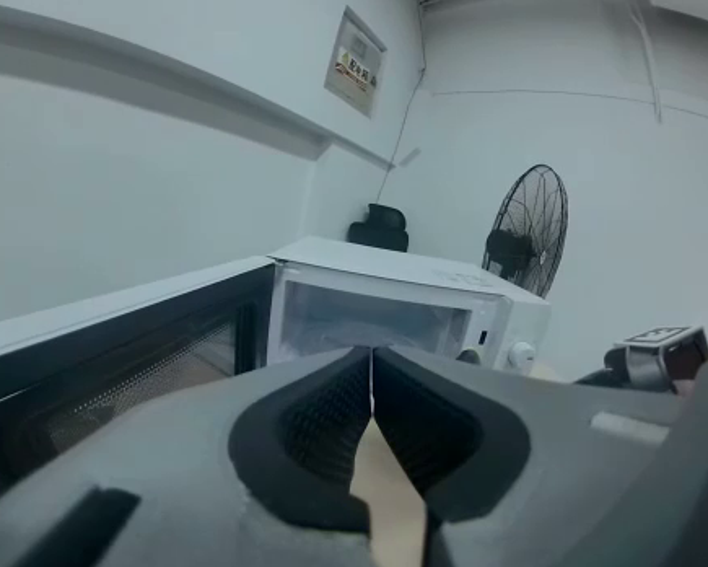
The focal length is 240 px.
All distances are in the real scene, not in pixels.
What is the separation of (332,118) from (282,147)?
1.011ft

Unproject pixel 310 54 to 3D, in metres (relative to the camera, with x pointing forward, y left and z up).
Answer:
(0.828, 0.226, 1.041)

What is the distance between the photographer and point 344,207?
1497 millimetres

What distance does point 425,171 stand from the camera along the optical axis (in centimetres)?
163.1

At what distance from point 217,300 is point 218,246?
0.972 meters

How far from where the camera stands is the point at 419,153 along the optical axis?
163.4 centimetres

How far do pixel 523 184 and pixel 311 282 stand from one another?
113.3 centimetres

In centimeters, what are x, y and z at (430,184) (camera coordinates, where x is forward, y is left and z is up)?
(162.7, -55.7, 70.2)

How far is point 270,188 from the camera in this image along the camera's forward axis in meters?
1.143

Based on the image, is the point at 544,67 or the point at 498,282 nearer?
the point at 498,282

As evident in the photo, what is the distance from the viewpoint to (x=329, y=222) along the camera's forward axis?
1.456 meters

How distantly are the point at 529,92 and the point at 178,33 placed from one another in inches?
77.20

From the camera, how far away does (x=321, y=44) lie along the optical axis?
2.754ft

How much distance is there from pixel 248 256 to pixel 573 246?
185.4cm

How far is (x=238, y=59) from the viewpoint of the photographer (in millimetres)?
634

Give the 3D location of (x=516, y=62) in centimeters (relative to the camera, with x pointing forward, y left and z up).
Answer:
(106.8, -115.2, 149.0)

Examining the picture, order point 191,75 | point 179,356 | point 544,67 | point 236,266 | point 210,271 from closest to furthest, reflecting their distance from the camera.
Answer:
point 179,356 → point 210,271 → point 236,266 → point 191,75 → point 544,67

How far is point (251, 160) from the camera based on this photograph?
1.004 m

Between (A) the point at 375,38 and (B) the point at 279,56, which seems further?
(A) the point at 375,38

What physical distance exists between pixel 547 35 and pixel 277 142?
2.038 meters

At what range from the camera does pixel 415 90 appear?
59.62 inches

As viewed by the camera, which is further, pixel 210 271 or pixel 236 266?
pixel 236 266

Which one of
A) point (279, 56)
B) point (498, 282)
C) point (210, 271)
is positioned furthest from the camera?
point (279, 56)
